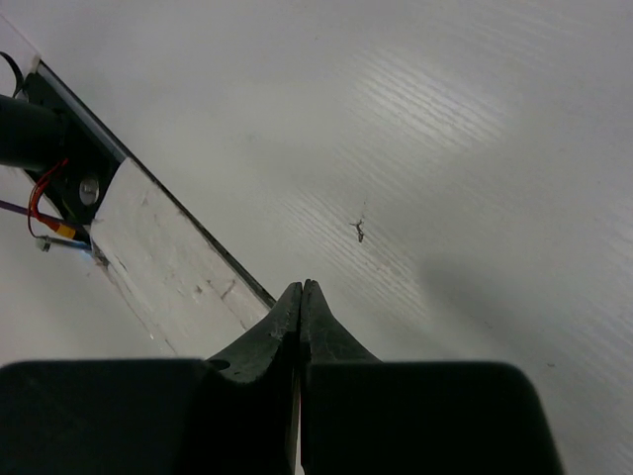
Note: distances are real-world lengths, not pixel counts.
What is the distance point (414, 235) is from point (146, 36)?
0.294 metres

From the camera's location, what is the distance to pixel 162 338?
1.008 feet

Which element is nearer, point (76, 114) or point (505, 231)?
point (505, 231)

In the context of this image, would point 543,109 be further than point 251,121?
No

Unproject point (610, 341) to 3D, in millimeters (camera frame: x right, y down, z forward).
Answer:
(126, 44, 167)

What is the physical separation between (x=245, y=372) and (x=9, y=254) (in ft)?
1.711

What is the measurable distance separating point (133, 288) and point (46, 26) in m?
0.327

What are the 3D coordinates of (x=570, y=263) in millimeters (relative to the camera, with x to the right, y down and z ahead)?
(114, 11, 175)

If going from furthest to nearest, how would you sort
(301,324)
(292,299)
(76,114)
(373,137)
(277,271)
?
(76,114)
(277,271)
(373,137)
(292,299)
(301,324)

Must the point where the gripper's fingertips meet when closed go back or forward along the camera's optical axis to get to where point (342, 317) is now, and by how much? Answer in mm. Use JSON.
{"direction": "forward", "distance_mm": 82}

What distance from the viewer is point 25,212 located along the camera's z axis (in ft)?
1.437

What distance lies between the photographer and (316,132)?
24.5 centimetres

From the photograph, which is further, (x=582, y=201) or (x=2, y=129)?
(x=2, y=129)

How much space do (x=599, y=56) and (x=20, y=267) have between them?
54.8cm

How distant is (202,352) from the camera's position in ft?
0.927

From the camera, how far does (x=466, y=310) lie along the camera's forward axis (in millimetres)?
197

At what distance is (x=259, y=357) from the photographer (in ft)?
0.259

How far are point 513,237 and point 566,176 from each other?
0.115 feet

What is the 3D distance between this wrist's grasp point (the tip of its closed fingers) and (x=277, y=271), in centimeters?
10.9

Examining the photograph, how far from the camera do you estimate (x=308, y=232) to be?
245 millimetres

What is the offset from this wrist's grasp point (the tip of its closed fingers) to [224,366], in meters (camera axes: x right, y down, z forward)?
(-0.012, 0.004, -0.077)

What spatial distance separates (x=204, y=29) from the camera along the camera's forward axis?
0.987 feet

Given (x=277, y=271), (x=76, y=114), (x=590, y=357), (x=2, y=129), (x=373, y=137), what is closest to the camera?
(x=590, y=357)

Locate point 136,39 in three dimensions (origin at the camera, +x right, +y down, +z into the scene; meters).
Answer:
(-0.161, -0.179, 0.343)

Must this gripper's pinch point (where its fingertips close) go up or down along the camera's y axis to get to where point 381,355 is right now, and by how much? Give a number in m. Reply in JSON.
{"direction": "down", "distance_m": 0.045}

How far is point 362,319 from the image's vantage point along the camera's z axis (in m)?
0.225

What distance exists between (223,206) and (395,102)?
13.9cm
